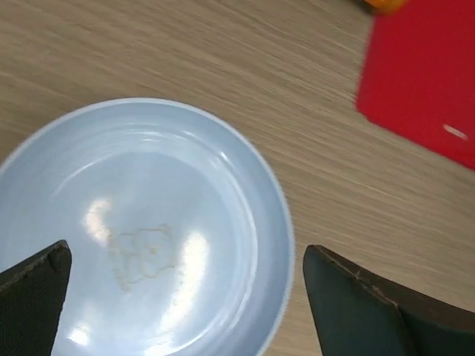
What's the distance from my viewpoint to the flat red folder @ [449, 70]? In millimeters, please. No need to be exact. 368
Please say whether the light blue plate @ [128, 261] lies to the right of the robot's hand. Nope.
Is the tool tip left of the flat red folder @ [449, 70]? Yep.
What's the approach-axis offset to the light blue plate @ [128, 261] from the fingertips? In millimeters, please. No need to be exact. 53
